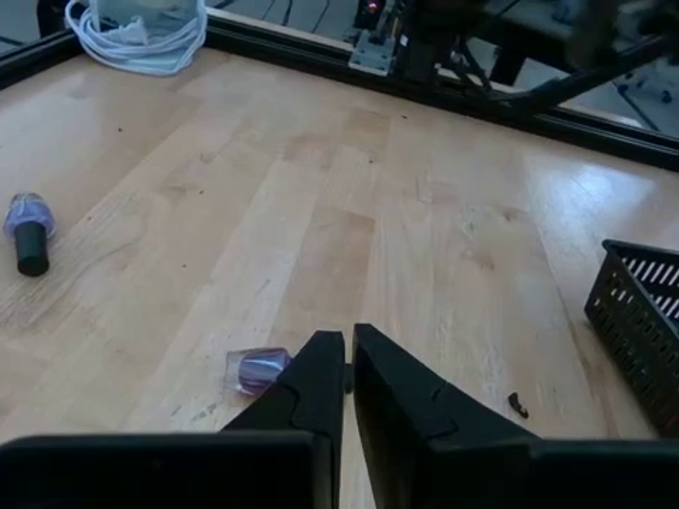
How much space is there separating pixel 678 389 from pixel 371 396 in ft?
0.779

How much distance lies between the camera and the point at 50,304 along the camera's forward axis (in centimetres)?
22.9

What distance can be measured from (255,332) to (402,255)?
0.133 metres

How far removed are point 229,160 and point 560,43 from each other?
71.0 cm

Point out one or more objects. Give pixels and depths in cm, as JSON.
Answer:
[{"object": "purple bottle", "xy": [259, 371], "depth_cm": 21.6}]

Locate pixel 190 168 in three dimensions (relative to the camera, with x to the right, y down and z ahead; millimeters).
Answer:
(-120, -68, 358)

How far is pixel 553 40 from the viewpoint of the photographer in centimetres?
83.0

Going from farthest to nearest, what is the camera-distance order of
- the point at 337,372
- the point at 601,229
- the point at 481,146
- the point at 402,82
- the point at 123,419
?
the point at 402,82
the point at 481,146
the point at 601,229
the point at 123,419
the point at 337,372

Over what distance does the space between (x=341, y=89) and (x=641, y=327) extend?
0.420 meters

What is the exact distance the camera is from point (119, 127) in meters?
0.383

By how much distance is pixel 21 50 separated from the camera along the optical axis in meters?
0.418

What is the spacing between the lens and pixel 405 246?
34.6 cm

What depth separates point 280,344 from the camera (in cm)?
24.9

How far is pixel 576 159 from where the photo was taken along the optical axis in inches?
22.11

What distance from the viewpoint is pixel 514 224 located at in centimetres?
41.0

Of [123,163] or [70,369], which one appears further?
[123,163]

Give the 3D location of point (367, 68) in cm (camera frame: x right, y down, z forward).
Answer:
(3.3, -23.4, 58.2)

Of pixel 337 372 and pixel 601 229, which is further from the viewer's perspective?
pixel 601 229
